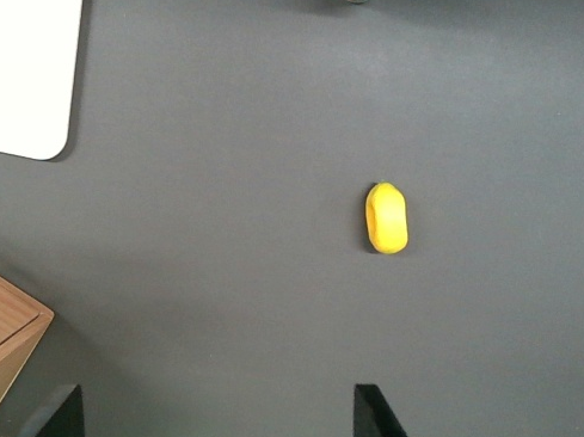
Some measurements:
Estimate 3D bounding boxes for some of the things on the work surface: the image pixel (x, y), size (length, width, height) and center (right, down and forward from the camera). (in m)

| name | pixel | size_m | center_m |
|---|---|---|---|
| yellow object | [385, 204] | [0.080, 0.043, 0.046] | [0.110, -0.003, 0.566] |

